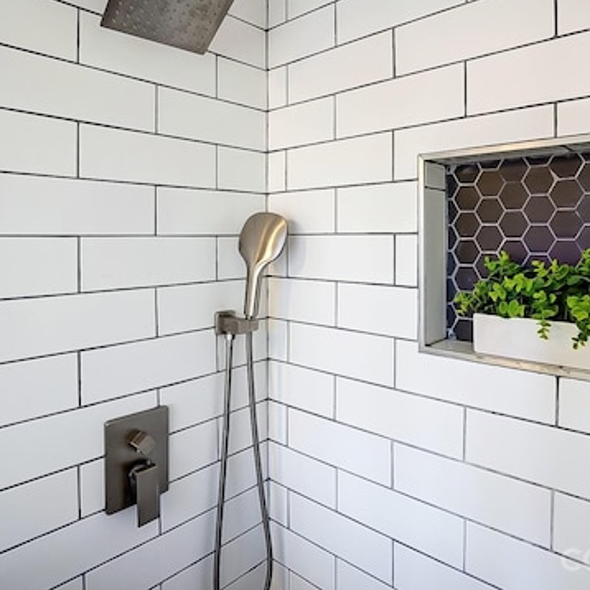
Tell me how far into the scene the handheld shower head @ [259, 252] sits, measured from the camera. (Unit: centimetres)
about 121.1 centimetres
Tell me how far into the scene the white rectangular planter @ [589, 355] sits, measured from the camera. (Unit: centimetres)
about 88.0 centimetres
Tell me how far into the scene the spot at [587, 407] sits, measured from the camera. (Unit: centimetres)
about 89.0 centimetres
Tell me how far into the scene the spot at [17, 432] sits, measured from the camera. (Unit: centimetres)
about 95.1 centimetres
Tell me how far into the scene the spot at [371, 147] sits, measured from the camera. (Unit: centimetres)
about 114.6 centimetres
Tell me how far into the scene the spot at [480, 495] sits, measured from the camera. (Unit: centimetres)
about 100.0 centimetres
